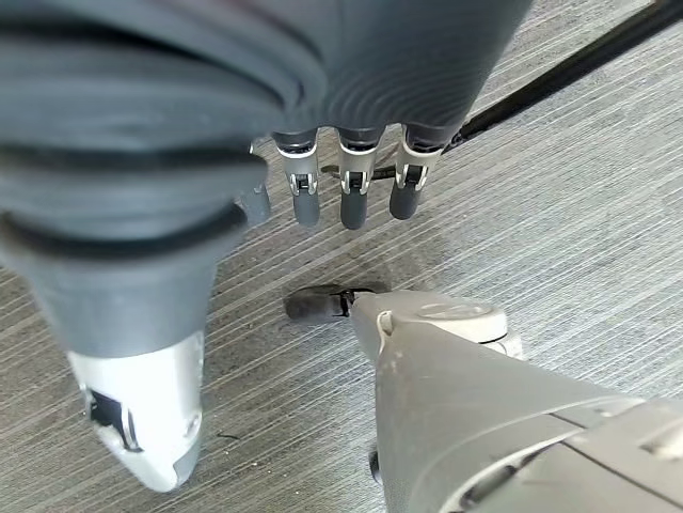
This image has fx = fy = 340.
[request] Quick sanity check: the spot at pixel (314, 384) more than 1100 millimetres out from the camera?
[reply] nope
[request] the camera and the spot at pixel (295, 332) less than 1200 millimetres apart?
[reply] yep
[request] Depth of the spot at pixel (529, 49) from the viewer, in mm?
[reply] 582 millimetres
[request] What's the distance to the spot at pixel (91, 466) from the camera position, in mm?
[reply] 593 millimetres
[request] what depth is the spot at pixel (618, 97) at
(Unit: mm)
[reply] 585 millimetres
